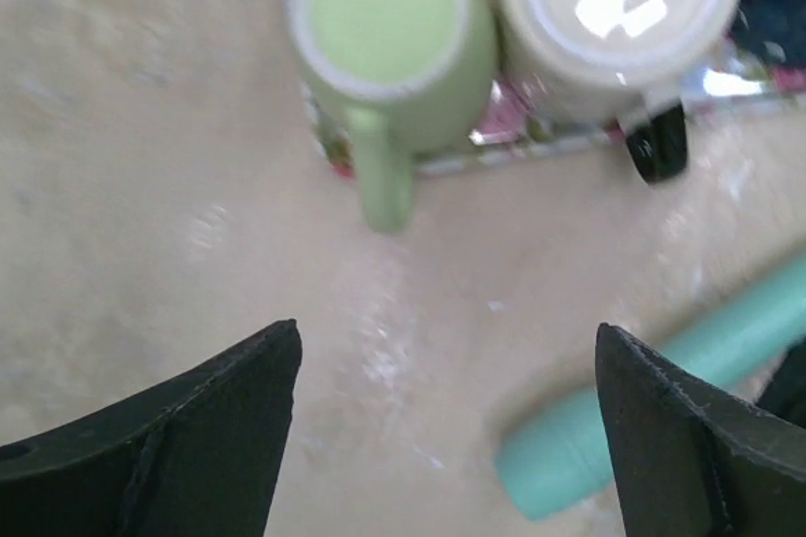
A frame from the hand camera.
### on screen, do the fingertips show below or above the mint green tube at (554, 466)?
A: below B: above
B

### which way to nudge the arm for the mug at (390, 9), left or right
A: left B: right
A

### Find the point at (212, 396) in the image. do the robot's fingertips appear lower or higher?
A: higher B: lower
A

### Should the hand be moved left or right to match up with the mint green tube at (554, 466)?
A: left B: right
B

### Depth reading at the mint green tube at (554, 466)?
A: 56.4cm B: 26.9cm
B

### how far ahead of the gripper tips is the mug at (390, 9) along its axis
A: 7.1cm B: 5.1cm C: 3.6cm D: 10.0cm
D

